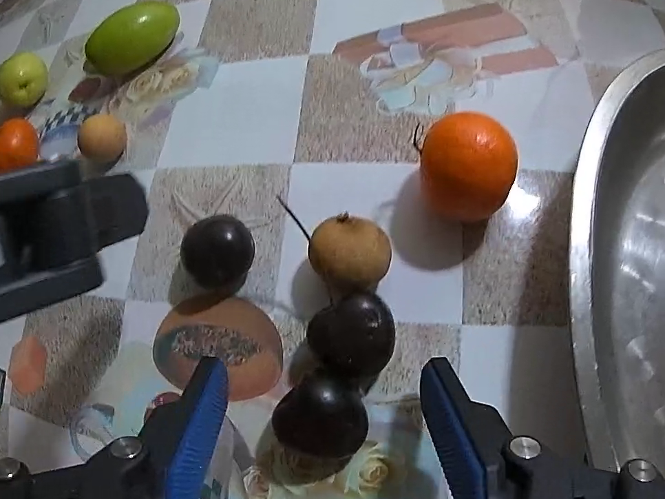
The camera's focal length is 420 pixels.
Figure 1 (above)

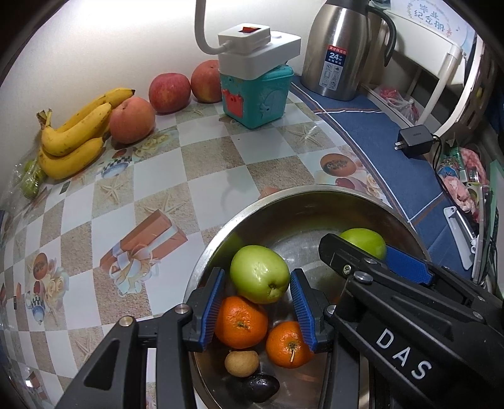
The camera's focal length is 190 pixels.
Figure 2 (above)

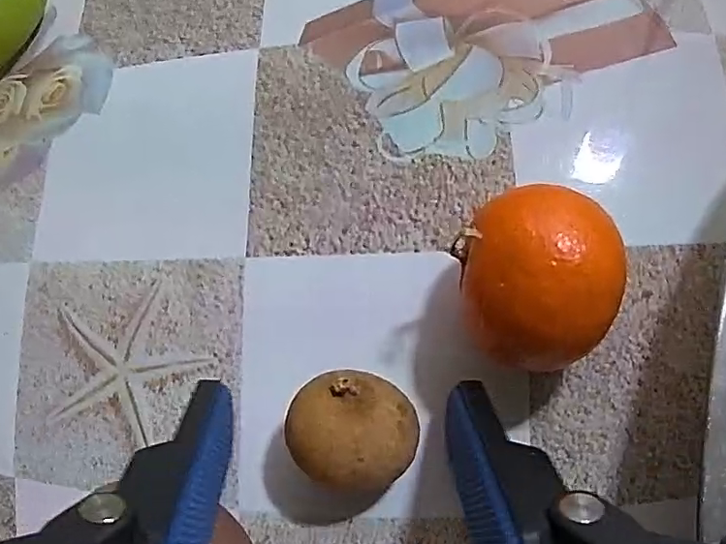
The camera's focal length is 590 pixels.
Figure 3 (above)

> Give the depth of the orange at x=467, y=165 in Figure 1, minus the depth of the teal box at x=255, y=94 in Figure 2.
-7.2 cm
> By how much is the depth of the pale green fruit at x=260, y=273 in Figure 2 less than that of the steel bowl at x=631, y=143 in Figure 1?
2.3 cm
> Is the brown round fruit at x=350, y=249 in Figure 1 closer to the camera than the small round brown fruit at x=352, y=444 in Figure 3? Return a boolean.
false
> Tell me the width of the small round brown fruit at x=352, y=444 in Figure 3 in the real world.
~2.5 cm
